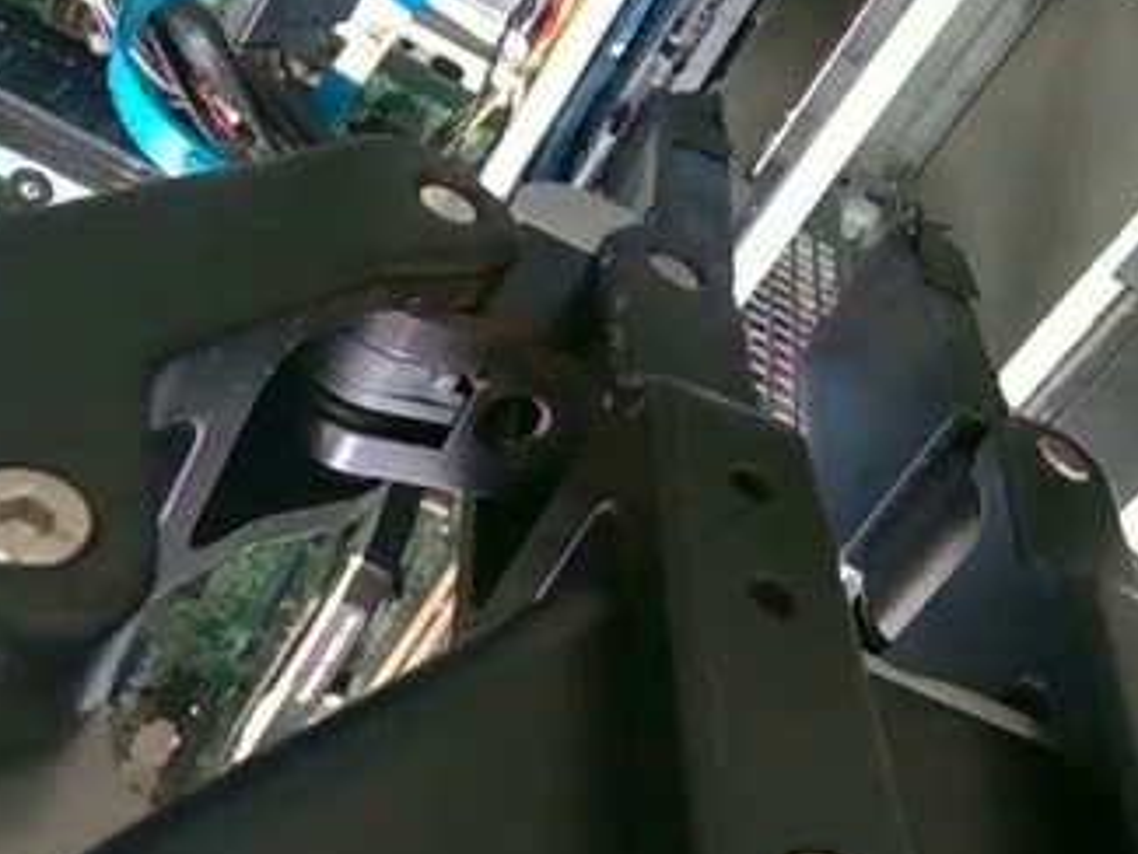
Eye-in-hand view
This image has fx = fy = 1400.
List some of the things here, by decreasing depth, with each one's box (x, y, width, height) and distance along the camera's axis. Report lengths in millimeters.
1. green circuit board: [112, 528, 238, 274], 455 mm
2. green circuit board: [347, 52, 119, 92], 355 mm

